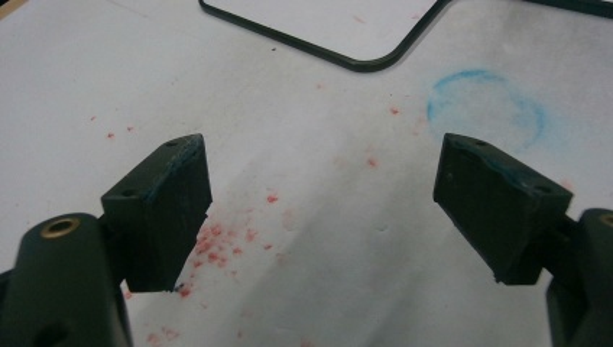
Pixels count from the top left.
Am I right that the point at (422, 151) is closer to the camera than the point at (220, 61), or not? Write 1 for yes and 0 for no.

1

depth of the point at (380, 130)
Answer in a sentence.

The picture puts the point at (380, 130) at a depth of 140 mm.

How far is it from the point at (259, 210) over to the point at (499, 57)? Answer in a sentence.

The real-world distance between the point at (259, 210) and the point at (499, 57) is approximately 132 mm.

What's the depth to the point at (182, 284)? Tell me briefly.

The point at (182, 284) is at a depth of 125 mm.

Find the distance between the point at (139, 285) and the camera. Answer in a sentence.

In this image, the depth of the point at (139, 285) is roughly 74 mm.

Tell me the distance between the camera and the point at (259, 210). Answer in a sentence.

The distance from the camera to the point at (259, 210) comes out to 134 mm.

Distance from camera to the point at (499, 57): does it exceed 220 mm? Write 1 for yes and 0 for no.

0

